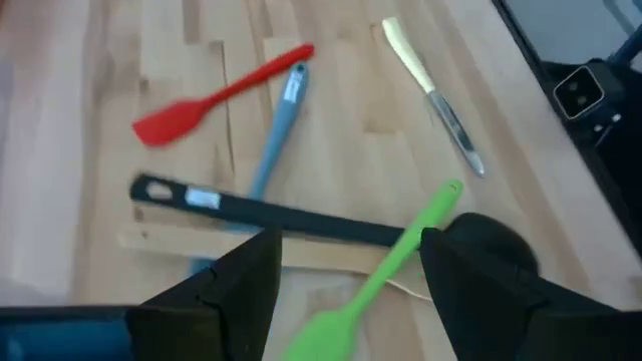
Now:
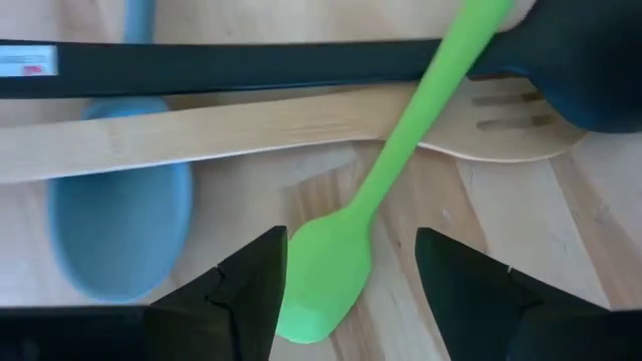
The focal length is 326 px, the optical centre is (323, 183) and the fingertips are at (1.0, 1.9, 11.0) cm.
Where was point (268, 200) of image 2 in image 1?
[300, 295]
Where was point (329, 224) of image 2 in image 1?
[331, 316]
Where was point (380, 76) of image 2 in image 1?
[372, 241]
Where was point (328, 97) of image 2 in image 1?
[342, 246]
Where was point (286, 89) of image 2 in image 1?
[322, 237]
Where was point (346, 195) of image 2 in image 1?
[344, 301]
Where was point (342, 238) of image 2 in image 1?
[338, 325]
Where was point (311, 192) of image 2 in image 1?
[325, 296]
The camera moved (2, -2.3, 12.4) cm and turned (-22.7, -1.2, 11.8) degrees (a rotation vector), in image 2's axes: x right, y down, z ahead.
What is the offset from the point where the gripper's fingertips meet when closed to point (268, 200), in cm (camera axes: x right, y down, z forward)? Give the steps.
Match in image 1: (300, 295)
Lens distortion: small
Corrected for the turn = (300, 295) rotated by (22.7, 1.2, -11.8) degrees = (317, 164)
Disparity in x = 317 - 268 = 49 px
Pixels from centre = 317 - 323 = -6 px
Depth = (focal length · move right - pixels from centre · move ahead) / disparity = (326 · 2 - (-6) · 12.4) / 49 = (652 - (-74.4)) / 49 = 726.4 / 49 = 14.8 cm
Right of the camera = (x - centre x) · depth / focal length = (268 - 323) · 14.8 / 326 = -2.5 cm
Down from the camera = (y - centre y) · depth / focal length = (200 - 183) · 14.8 / 326 = 0.8 cm
Offset = (right, down, depth) - fingertips = (-2.5, 0.8, 14.8) - (1.0, 1.9, 11.0) = (-3.5, -1.1, 3.8) cm
Would closing now pinch that exact spot? no
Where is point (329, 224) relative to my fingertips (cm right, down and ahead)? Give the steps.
Match in image 1: (331, 316)
Lens distortion: small
Corrected for the turn = (331, 316) rotated by (22.7, 1.2, -11.8) degrees = (349, 176)
Disparity in y = 176 - 224 = -48 px
Pixels from centre = 176 - 183 = -7 px
Depth = (focal length · move down - pixels from centre · move ahead) / disparity = (326 · (-2.3) - (-7) · 12.4) / (-48) = (-749.8 - (-86.8)) / (-48) = -663 / (-48) = 13.8 cm
Right of the camera = (x - centre x) · depth / focal length = (329 - 323) · 13.8 / 326 = 0.3 cm
Down from the camera = (y - centre y) · depth / focal length = (224 - 183) · 13.8 / 326 = 1.7 cm
Offset = (right, down, depth) - fingertips = (0.3, 1.7, 13.8) - (1.0, 1.9, 11.0) = (-0.7, -0.2, 2.8) cm
Would closing now pinch that exact spot? no
